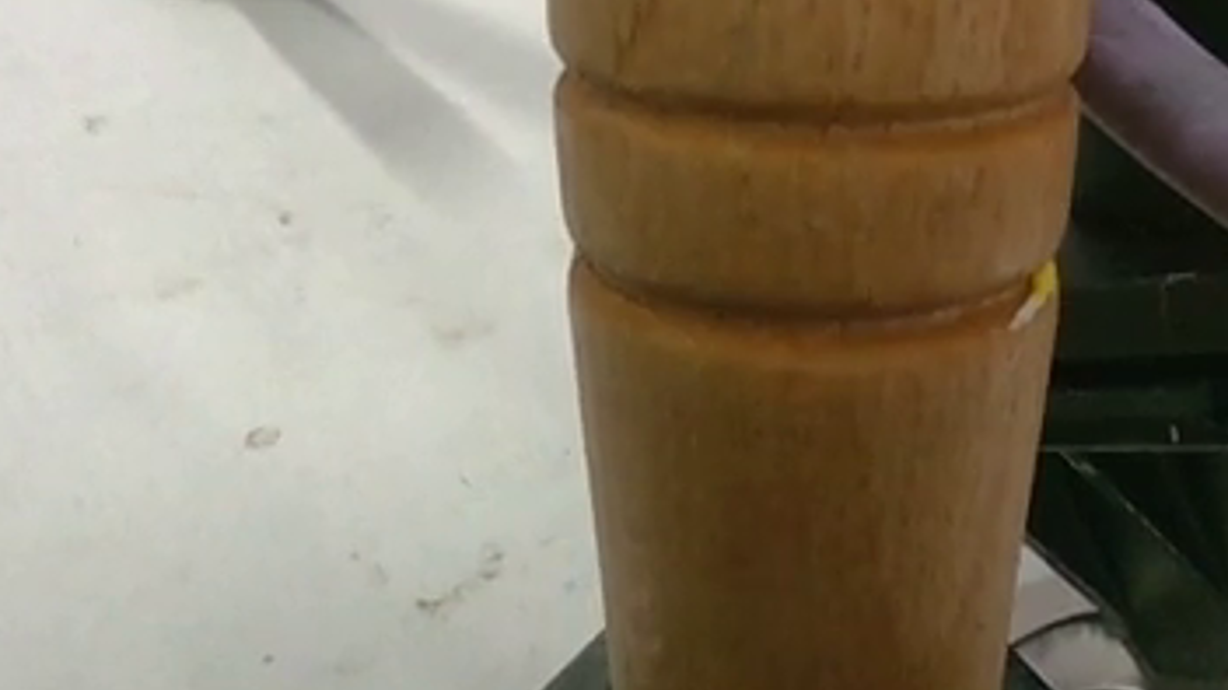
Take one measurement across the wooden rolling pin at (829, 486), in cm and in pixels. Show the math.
Real size ≈ 2.7 cm
Endpoints: (593, 486), (1026, 486)
Size in pixels = 1026 - 593 = 433 px
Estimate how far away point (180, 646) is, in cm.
27.0
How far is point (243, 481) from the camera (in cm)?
29.9
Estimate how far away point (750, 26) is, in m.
0.076
